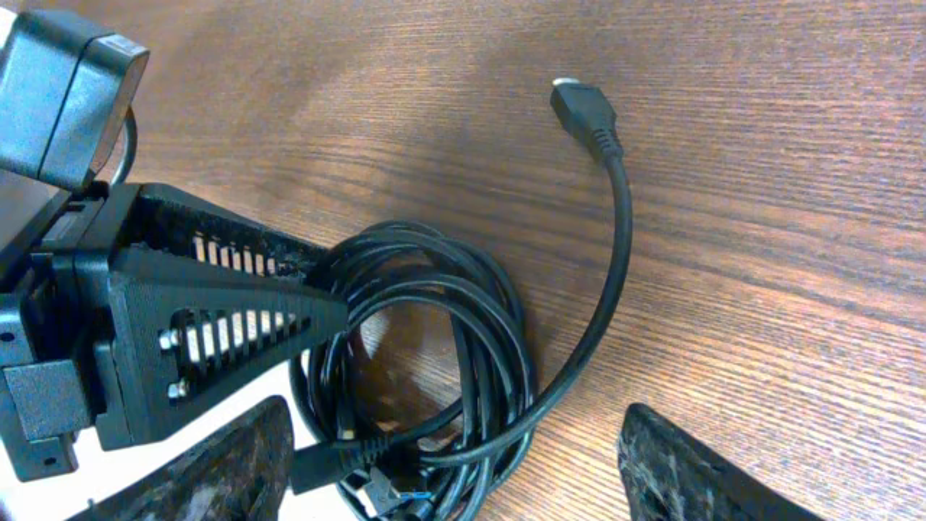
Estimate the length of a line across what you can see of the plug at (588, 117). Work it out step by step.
Real size ≈ 2.0 cm
Edges: (567, 129), (611, 106)
Size in pixels = √((611 − 567)² + (129 − 106)²) = 50 px
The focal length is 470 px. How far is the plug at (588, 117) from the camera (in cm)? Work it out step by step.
Distance from the camera = focal length × real size ÷ size in pixels = 470 × 2.0 ÷ 50 = 18.8 cm
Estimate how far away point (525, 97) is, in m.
0.22
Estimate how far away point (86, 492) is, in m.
0.34
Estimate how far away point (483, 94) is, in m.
0.23
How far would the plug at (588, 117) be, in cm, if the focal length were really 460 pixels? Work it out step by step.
Distance from the camera = focal length × real size ÷ size in pixels = 460 × 2.0 ÷ 50 = 18.4 cm
